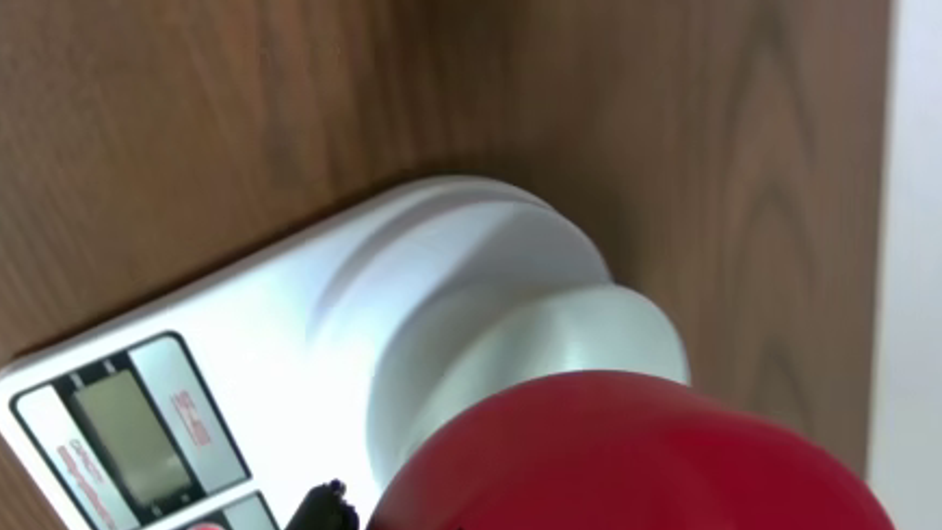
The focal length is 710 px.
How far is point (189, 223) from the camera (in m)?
0.24
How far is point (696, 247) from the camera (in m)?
0.36
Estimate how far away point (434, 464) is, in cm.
8.4
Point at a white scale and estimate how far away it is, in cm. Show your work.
Pixel: (271, 386)
Edges: (69, 529), (584, 238)
Span in pixels = sqrt((584 - 69)^2 + (529 - 238)^2) = 592 px
Real span ≈ 21.2 cm
Distance = focal length * real span / span in pixels = 710 * 21.2 / 592 = 25.4 cm
